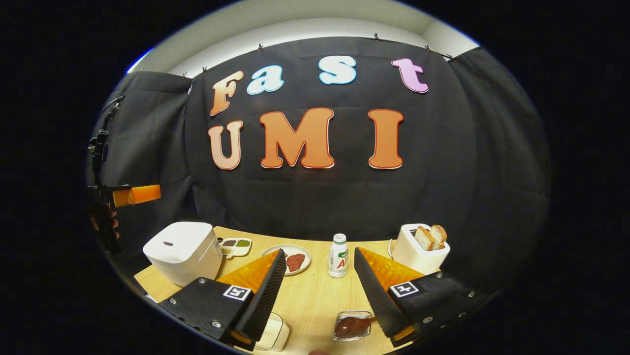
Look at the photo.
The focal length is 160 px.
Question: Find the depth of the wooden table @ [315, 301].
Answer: 12.9 inches

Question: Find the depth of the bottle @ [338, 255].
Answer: 15.9 inches

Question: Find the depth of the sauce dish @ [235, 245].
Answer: 24.5 inches

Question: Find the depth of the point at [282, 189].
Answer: 29.6 inches

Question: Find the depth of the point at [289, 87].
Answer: 25.0 inches

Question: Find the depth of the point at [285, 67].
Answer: 24.1 inches

